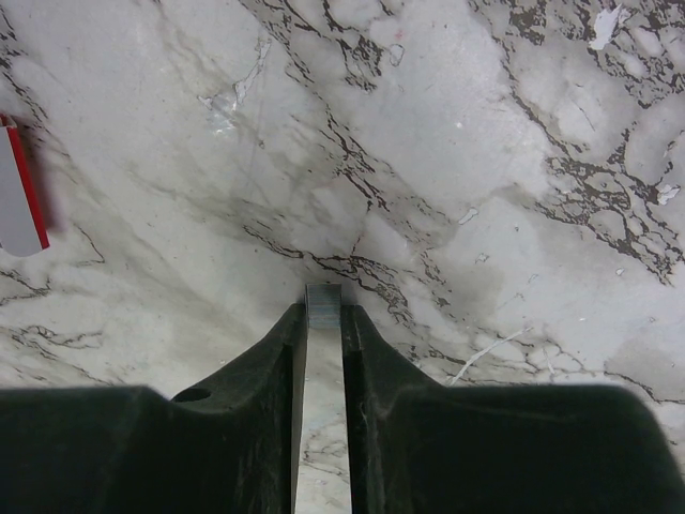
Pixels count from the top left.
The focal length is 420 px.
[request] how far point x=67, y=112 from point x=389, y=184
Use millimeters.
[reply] 90 millimeters
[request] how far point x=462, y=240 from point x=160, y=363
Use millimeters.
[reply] 126 millimeters
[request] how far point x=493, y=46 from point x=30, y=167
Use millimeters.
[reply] 132 millimeters
